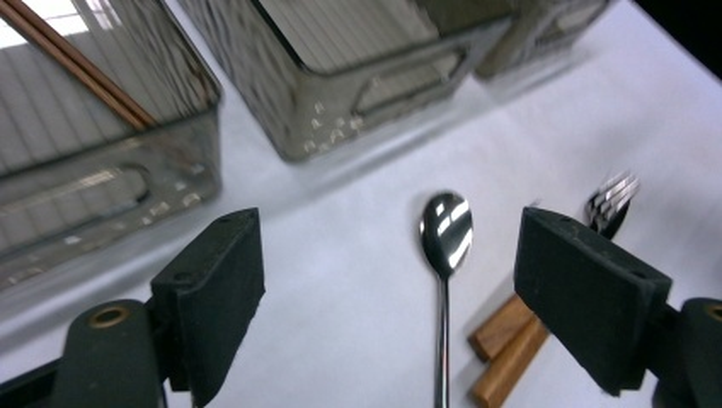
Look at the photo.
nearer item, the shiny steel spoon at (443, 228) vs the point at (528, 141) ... the shiny steel spoon at (443, 228)
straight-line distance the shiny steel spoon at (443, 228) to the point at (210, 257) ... 16.5cm
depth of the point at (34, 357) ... 14.8cm
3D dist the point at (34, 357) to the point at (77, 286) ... 3.0cm
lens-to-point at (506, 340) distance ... 19.9cm
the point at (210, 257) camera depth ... 7.2cm
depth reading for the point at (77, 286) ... 16.2cm
